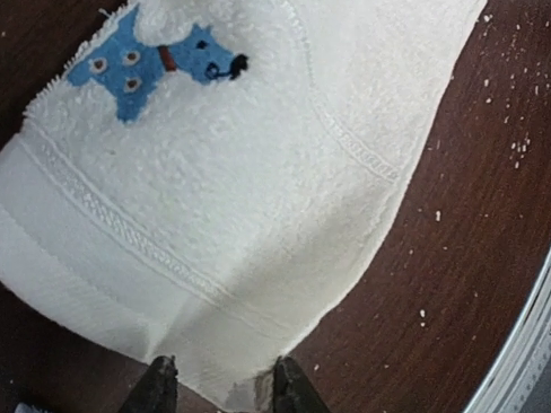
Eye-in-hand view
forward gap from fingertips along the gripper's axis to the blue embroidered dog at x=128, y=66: 3.7 cm
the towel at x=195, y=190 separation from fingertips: 5.2 cm
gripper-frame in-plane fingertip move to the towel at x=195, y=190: 0.8 cm left and 4.0 cm up
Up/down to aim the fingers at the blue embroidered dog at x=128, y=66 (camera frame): up
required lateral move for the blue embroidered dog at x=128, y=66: left
